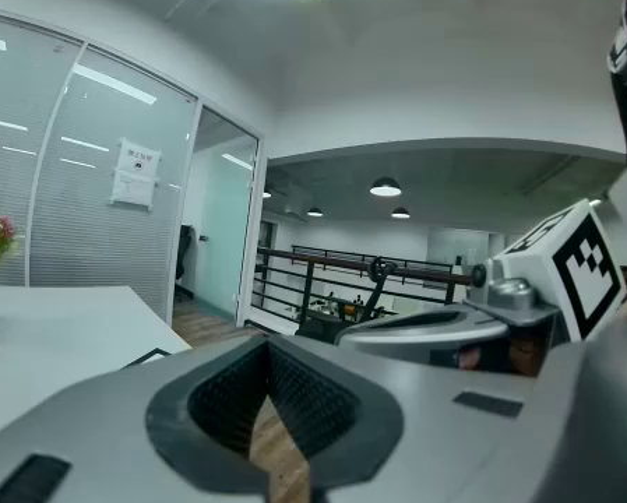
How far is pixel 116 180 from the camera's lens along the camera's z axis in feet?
3.286

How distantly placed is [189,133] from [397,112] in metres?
1.952

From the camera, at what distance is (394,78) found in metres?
1.731

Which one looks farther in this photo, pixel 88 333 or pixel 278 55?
pixel 278 55

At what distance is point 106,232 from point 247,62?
244.6 centimetres

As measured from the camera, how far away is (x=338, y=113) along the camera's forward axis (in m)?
2.018

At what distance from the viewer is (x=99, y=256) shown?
981mm

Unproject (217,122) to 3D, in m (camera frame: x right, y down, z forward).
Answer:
(-0.966, -1.366, 1.792)

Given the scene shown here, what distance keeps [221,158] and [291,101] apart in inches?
47.36

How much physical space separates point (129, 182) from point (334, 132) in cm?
200.0

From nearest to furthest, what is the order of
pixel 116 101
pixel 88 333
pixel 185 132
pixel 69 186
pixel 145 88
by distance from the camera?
pixel 88 333
pixel 69 186
pixel 116 101
pixel 145 88
pixel 185 132

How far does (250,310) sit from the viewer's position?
2.564 metres

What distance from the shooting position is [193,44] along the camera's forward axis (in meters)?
1.226

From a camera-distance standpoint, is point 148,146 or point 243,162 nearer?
point 148,146

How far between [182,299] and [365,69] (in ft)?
12.626

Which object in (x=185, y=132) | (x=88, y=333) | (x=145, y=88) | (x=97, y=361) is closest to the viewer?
(x=97, y=361)

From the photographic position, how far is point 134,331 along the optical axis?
50.9 cm

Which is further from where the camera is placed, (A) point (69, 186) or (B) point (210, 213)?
(B) point (210, 213)

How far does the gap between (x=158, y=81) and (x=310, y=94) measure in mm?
1728

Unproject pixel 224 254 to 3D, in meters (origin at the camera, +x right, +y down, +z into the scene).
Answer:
(-1.073, 0.058, 2.390)

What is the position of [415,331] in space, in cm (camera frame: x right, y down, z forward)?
(6.0, 4.7, 12.0)

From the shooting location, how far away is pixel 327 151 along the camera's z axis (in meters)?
2.124

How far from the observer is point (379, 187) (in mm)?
3316
